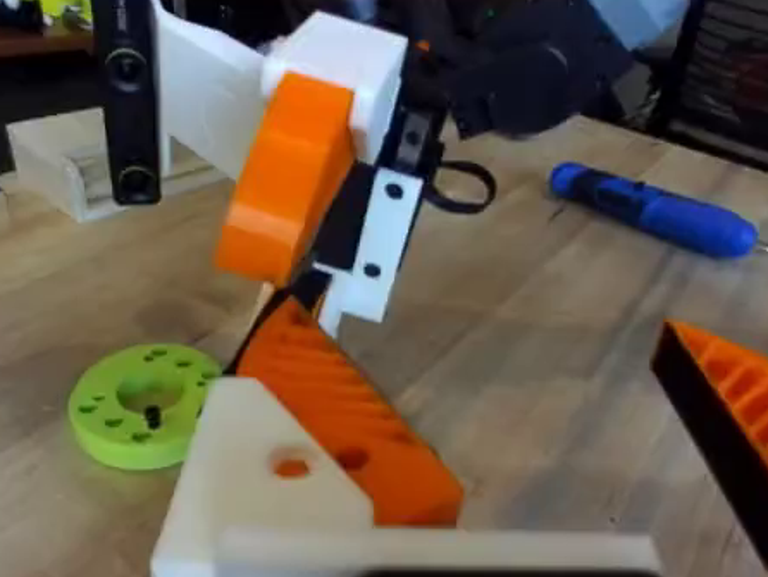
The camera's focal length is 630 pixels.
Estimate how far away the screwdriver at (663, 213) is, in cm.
63.0
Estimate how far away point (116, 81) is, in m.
0.271
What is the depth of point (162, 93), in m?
0.280
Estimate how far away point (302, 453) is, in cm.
10.1
